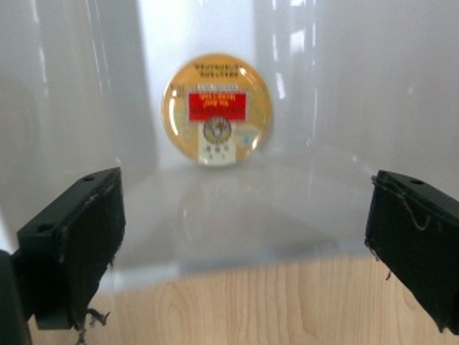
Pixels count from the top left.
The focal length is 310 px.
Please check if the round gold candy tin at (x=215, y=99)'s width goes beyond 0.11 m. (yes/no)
no

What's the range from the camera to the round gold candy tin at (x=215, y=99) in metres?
around 0.205 m

